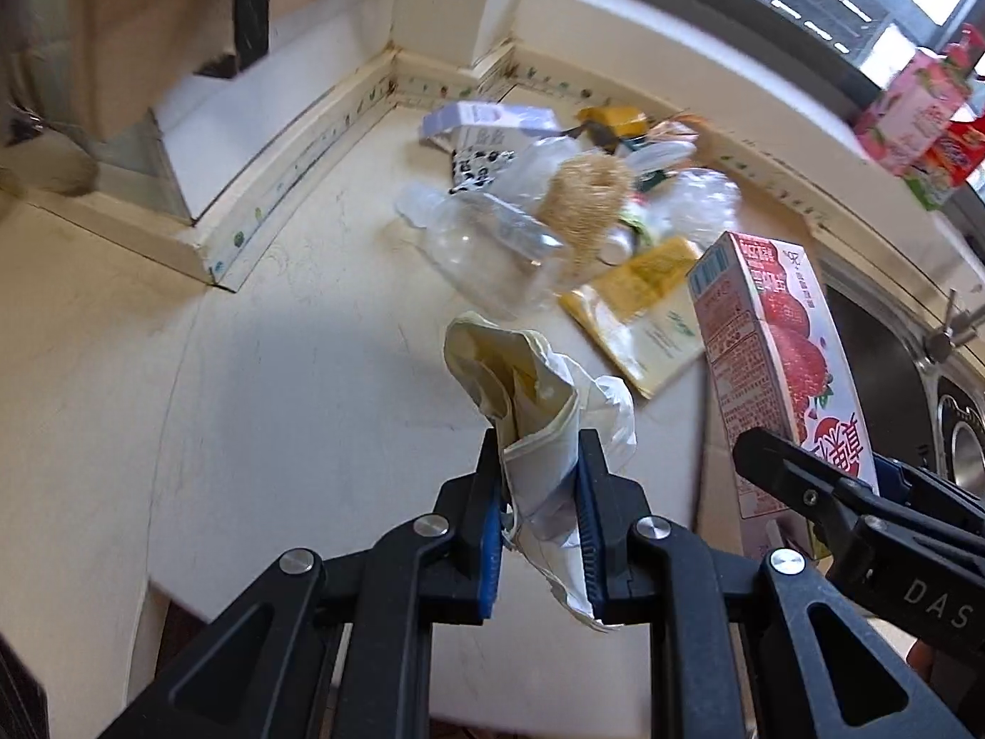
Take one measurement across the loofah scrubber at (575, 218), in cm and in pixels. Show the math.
Actual size ≈ 4.6 cm
Opposite edges: (541, 202), (609, 234)
Size in pixels = √((609 - 541)² + (234 - 202)²) = 75 px
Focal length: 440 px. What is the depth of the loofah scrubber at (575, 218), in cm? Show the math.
Depth = focal length · actual size / size in pixels = 440 · 4.6 / 75 = 27.0 cm
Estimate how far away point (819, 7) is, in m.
0.368
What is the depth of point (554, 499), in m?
0.099
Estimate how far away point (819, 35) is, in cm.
39.4
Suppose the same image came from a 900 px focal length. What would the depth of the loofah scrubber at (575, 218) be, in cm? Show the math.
Depth = focal length · actual size / size in pixels = 900 · 4.6 / 75 = 55.2 cm
